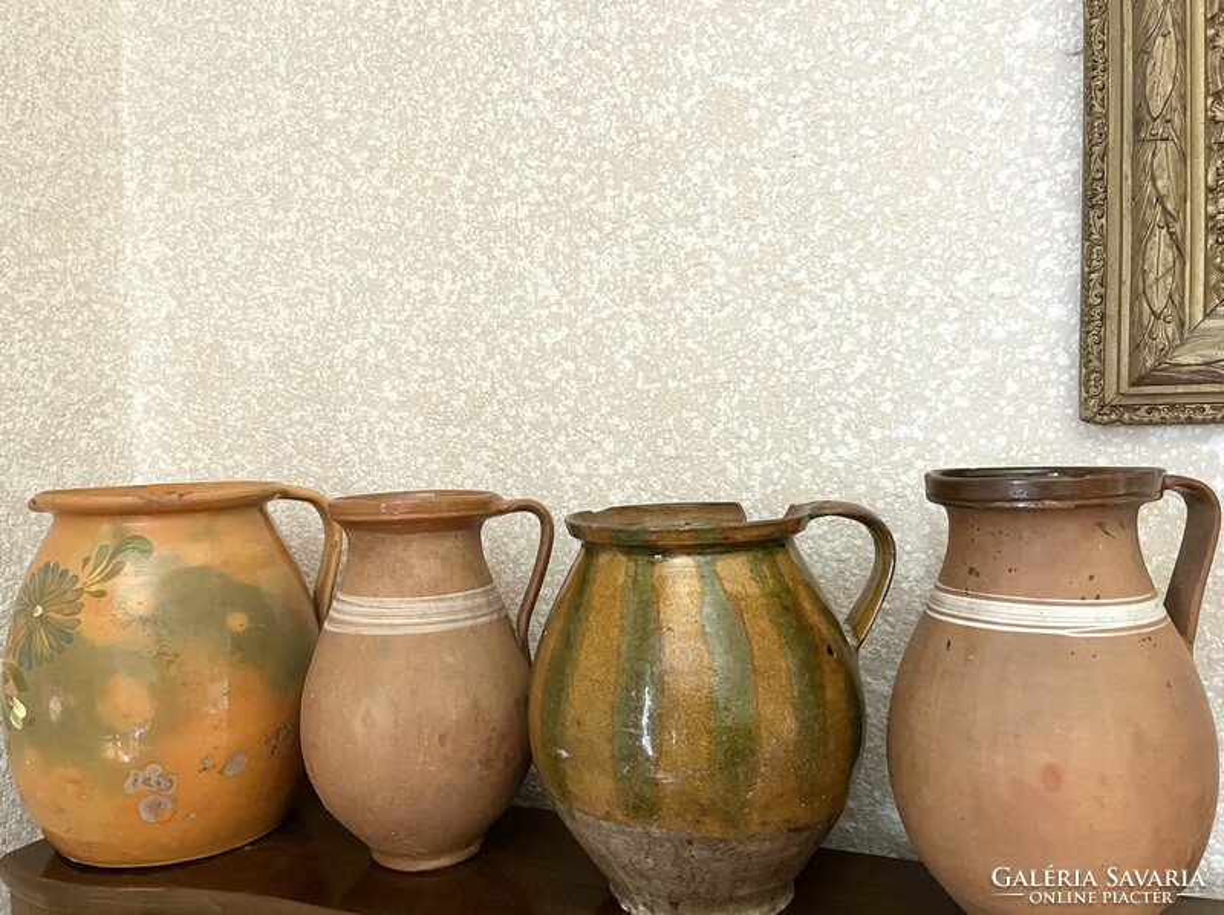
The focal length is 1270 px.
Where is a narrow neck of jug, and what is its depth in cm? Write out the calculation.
Pixel: (1045, 553)
Opposite edges: (947, 550), (1142, 554)
Size in pixels = sqrt((1142 - 947)**2 + (554 - 550)**2) = 195 px
Actual size ~ 11.7 cm
Depth = focal length * actual size / size in pixels = 1270 * 11.7 / 195 = 76.2 cm
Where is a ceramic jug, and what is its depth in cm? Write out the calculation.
Pixel: (421, 677)
Opposite edges: (409, 869), (433, 493)
Size in pixels = sqrt((433 - 409)**2 + (869 - 493)**2) = 377 px
Actual size ~ 26.3 cm
Depth = focal length * actual size / size in pixels = 1270 * 26.3 / 377 = 88.6 cm
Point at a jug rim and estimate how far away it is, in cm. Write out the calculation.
Pixel: (156, 496)
Opposite edges: (28, 502), (279, 490)
Size in pixels = sqrt((279 - 28)**2 + (502 - 490)**2) = 251 px
Actual size ~ 18.7 cm
Depth = focal length * actual size / size in pixels = 1270 * 18.7 / 251 = 94.6 cm
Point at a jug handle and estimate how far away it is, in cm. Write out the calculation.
Pixel: (539, 563)
Opposite edges: (528, 652), (533, 499)
Size in pixels = sqrt((533 - 528)**2 + (652 - 499)**2) = 153 px
Actual size ~ 11.6 cm
Depth = focal length * actual size / size in pixels = 1270 * 11.6 / 153 = 96.3 cm
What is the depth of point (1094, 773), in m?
0.72
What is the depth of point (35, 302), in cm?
113.0
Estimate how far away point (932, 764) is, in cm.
76.5
